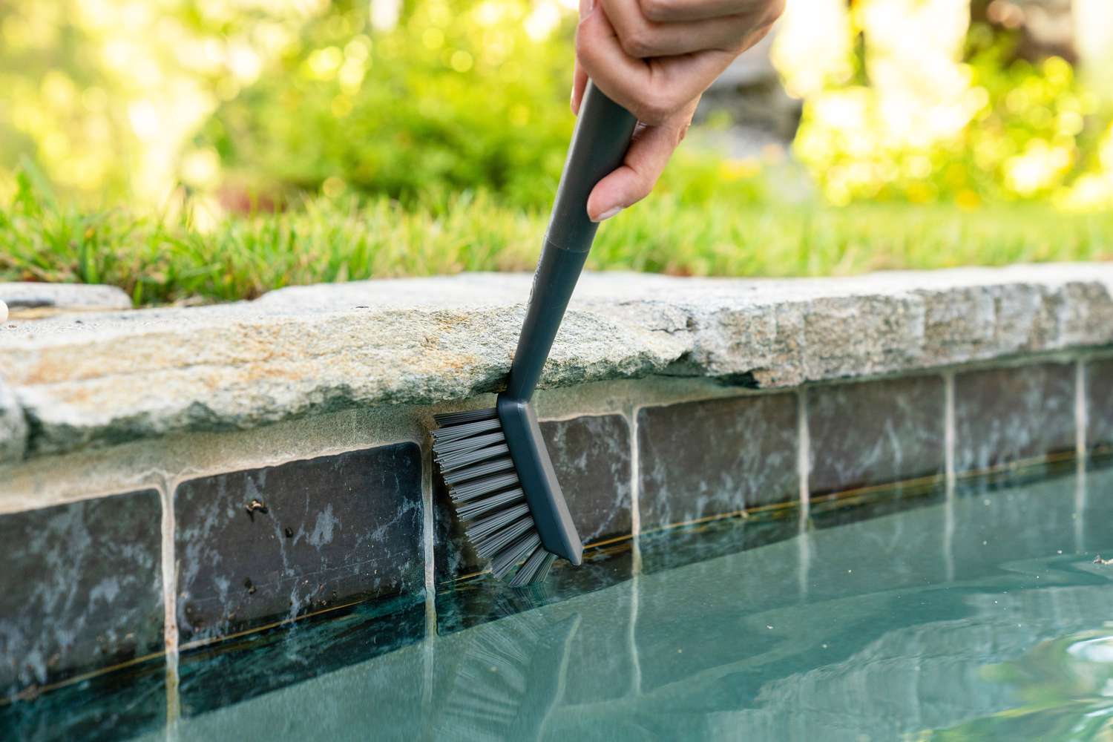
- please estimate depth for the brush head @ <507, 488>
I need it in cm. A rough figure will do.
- 67 cm
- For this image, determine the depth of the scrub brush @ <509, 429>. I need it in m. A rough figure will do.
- 0.66 m
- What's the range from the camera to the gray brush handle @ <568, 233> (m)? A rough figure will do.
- 0.58 m
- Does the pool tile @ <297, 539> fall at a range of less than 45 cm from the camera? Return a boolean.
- false
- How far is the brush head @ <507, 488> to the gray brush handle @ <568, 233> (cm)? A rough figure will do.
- 14 cm
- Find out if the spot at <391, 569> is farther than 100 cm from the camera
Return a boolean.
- false
